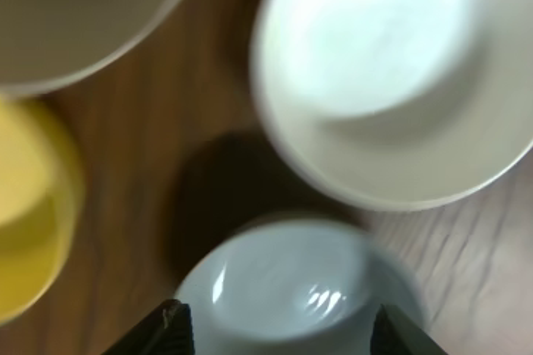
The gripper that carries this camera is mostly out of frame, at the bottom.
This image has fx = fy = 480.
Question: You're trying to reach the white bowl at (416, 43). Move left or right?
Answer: right

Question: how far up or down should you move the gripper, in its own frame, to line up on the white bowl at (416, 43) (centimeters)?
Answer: up: 3.2

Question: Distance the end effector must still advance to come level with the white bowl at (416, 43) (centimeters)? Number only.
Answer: 15.5

